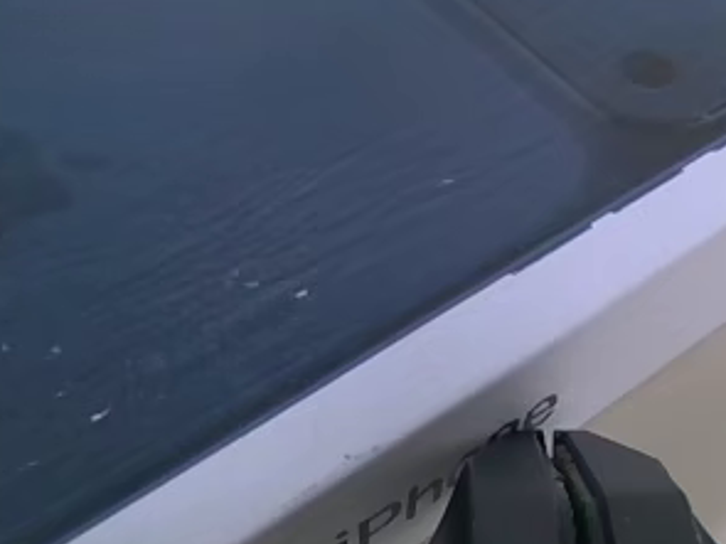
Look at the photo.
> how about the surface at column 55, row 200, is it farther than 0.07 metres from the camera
yep
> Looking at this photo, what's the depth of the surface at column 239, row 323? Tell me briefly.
Depth: 0.093 metres.
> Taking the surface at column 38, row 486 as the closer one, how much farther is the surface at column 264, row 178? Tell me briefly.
Something like 0.022 metres.
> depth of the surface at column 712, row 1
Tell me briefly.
Close to 0.123 metres.
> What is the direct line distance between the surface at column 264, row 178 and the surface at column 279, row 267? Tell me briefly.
0.012 metres
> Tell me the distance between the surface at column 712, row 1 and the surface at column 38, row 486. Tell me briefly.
My estimate is 0.097 metres.
